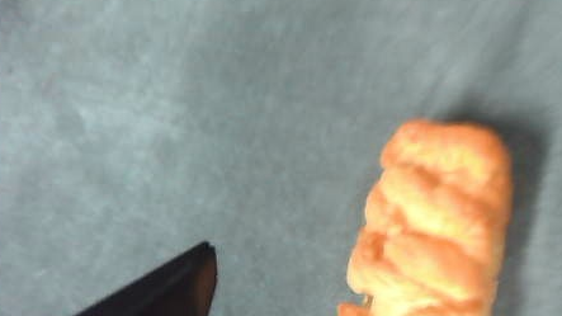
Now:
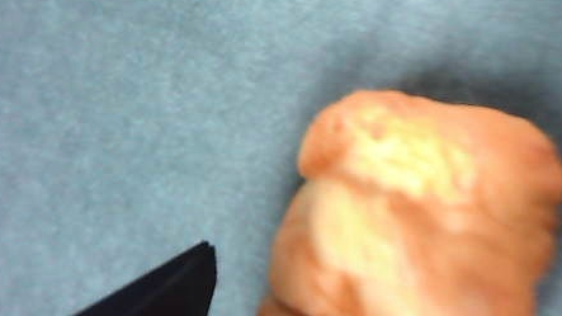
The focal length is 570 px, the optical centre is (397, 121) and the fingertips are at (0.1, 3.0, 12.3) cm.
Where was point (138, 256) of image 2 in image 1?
[308, 224]
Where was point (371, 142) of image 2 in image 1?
[411, 145]
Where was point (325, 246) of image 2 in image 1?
[387, 192]
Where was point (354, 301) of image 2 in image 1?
[401, 217]
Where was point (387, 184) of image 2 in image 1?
[417, 164]
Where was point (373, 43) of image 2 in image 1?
[428, 104]
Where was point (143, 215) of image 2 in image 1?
[312, 202]
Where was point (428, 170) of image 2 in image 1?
[435, 156]
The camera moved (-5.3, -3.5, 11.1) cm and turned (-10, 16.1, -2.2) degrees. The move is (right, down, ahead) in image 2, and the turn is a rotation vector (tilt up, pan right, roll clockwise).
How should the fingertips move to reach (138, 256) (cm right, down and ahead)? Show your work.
In image 1: (308, 224)
Lens distortion: small
With the camera's turn undone = (308, 224) rotated by (10, -16.1, 2.2) degrees = (132, 120)
Parallax in y = 120 - 256 = -136 px
Pixels from centre = 120 - 121 = -1 px
Depth = (focal length · move down - pixels from centre · move ahead) / parallax = (570 · (-3.5) - (-1) · 11.1) / (-136) = (-1995 - (-11.1)) / (-136) = -1983.9 / (-136) = 14.6 cm
Right of the camera = (x - centre x) · depth / focal length = (138 - 397) · 14.6 / 570 = -6.6 cm
Down from the camera = (y - centre y) · depth / focal length = (256 - 121) · 14.6 / 570 = 3.5 cm
Offset = (right, down, depth) - fingertips = (-6.6, 3.5, 14.6) - (0.1, 3.0, 12.3) = (-6.7, 0.5, 2.3) cm
Would the fingertips close on that exact spot? no
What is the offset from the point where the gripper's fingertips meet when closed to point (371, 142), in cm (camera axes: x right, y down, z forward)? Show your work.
In image 1: (411, 145)
Lens distortion: small
With the camera's turn undone = (411, 145) rotated by (10, -16.1, 2.2) degrees = (248, 41)
Parallax in x = 248 - 371 = -123 px
Pixels from centre = 248 - 397 = -149 px
Depth = (focal length · move right - pixels from centre · move ahead) / parallax = (570 · (-5.3) - (-149) · 11.1) / (-123) = (-3021 - (-1653.9)) / (-123) = -1367.1 / (-123) = 11.1 cm
Right of the camera = (x - centre x) · depth / focal length = (371 - 397) · 11.1 / 570 = -0.5 cm
Down from the camera = (y - centre y) · depth / focal length = (142 - 121) · 11.1 / 570 = 0.4 cm
Offset = (right, down, depth) - fingertips = (-0.5, 0.4, 11.1) - (0.1, 3.0, 12.3) = (-0.6, -2.6, -1.2) cm
Would the fingertips close on that exact spot? no
